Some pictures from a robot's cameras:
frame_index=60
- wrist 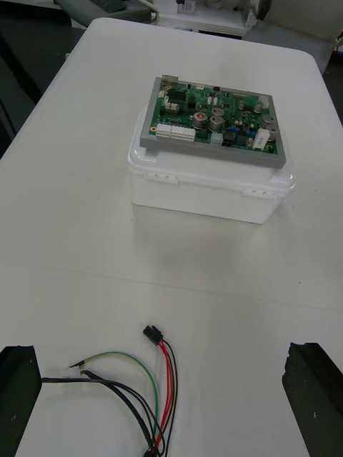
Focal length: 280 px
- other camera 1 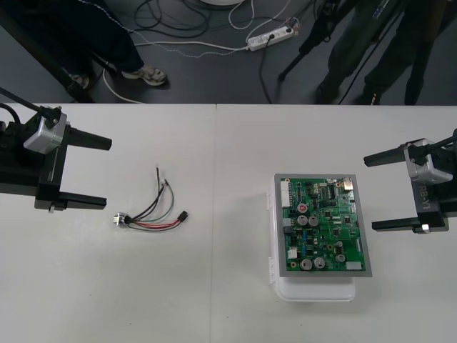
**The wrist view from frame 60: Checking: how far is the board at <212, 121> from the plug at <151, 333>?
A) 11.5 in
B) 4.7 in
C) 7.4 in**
A

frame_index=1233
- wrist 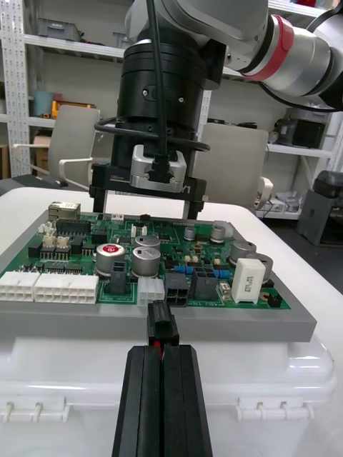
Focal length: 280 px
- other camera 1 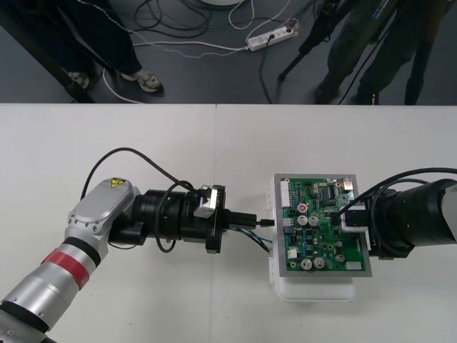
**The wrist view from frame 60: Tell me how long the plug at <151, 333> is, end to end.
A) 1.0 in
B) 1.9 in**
A

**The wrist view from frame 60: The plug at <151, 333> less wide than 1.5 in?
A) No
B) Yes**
B

